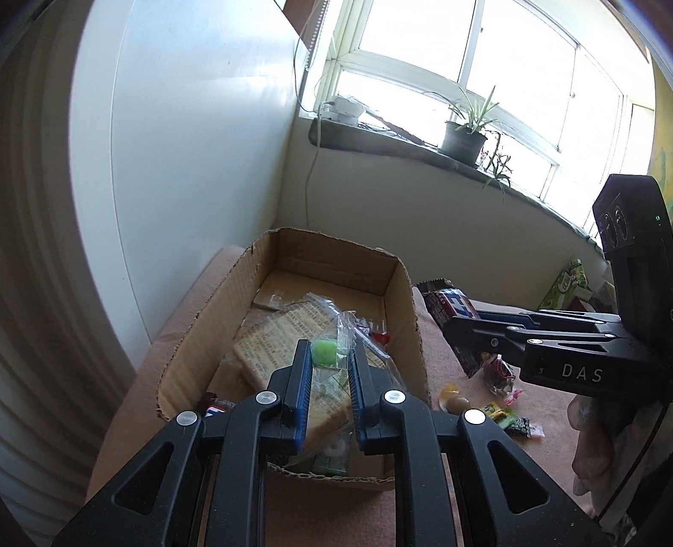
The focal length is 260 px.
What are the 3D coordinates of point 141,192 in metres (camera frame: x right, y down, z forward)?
(-0.149, -0.064, 0.152)

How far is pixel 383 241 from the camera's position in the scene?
789mm

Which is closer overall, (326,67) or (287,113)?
(287,113)

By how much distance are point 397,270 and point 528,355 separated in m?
0.231

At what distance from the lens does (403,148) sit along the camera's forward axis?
2.139 feet

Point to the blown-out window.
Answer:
[462,82]

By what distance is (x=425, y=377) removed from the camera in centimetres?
17.3

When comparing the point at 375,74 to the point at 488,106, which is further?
the point at 375,74

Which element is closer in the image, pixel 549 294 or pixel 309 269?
pixel 309 269

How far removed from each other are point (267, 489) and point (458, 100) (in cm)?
168.7

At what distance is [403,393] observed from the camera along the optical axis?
80 millimetres

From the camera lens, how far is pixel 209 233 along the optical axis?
31.4 cm

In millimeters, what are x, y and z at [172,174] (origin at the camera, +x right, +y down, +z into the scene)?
(-148, -91, 192)

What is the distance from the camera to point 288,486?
5.37 inches

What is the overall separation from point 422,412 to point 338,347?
50 millimetres

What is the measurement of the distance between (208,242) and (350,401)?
0.275 metres

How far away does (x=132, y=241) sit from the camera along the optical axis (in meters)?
0.156

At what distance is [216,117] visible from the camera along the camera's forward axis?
235 millimetres
